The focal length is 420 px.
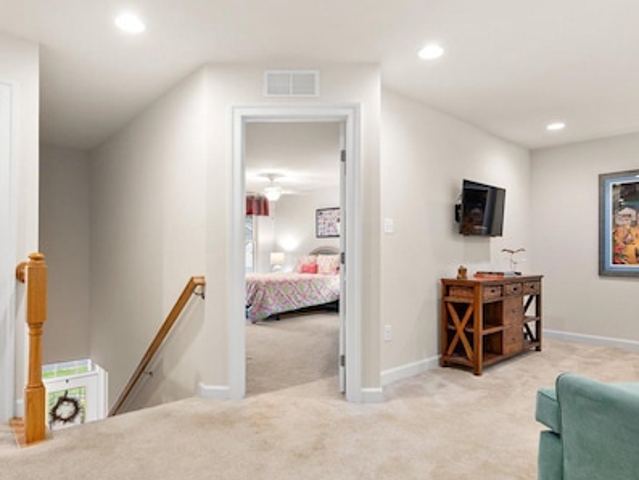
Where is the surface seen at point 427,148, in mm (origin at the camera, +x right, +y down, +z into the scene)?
(1013, -845, 3980)

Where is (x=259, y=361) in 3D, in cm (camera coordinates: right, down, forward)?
(-58, 120, 413)

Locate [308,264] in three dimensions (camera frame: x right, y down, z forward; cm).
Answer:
(-22, 51, 834)

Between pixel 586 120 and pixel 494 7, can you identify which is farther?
pixel 586 120

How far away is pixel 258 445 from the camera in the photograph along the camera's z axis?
2.28 meters

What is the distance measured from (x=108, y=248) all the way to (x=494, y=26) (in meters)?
4.50

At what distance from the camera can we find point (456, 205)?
4259 mm

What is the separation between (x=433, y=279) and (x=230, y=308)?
1972mm

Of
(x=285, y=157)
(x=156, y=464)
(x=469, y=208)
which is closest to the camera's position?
(x=156, y=464)

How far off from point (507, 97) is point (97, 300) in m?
5.15

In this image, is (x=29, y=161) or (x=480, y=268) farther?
(x=480, y=268)

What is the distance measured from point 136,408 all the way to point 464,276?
3462 mm

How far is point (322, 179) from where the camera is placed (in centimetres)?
758

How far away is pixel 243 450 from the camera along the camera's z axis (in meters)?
2.22

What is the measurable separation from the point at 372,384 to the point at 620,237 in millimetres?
3612

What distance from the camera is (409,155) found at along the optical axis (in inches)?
149

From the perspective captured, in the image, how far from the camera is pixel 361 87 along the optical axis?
3.05 m

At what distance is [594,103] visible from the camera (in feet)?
12.6

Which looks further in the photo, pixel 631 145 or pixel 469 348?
pixel 631 145

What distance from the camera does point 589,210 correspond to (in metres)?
4.97

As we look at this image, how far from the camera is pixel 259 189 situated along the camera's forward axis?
8326 mm

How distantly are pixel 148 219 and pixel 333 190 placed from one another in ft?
17.1

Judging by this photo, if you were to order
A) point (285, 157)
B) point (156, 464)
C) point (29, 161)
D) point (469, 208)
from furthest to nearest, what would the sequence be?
point (285, 157), point (469, 208), point (29, 161), point (156, 464)
